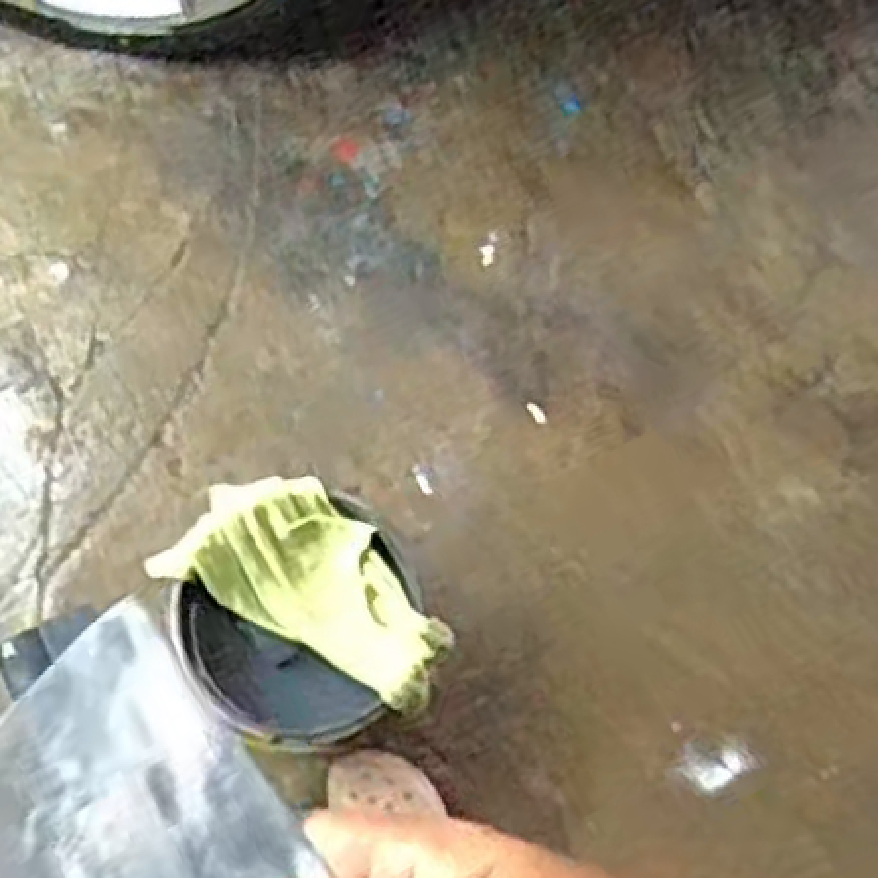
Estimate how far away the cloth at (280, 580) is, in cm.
122.7
